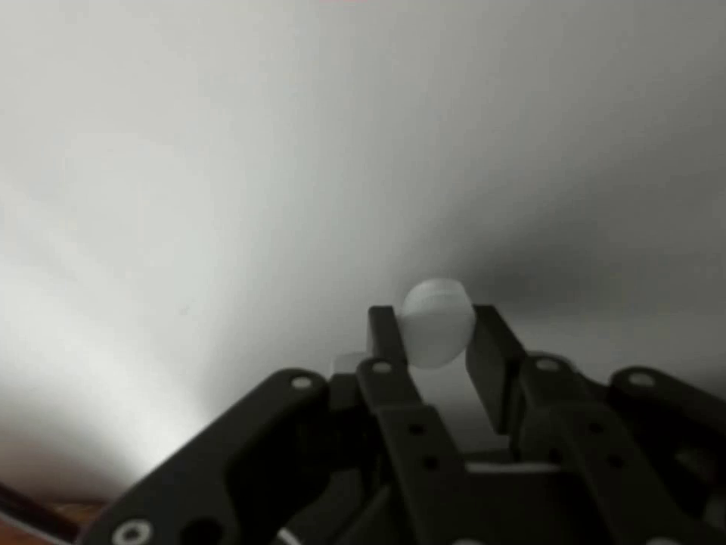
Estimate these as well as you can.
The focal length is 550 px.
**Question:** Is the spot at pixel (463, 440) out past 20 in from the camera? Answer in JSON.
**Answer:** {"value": false}

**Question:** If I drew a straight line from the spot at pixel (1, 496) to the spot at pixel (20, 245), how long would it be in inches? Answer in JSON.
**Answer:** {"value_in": 2.8}

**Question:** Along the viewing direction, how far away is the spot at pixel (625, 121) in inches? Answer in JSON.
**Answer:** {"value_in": 5.9}

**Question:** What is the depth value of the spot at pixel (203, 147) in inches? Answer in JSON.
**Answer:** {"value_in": 5.7}

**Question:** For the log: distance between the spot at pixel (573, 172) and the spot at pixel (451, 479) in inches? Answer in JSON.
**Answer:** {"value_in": 4.1}

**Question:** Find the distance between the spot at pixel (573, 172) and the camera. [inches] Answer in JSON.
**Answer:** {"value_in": 6.2}

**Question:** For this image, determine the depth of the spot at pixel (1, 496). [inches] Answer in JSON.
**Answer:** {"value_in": 5.8}

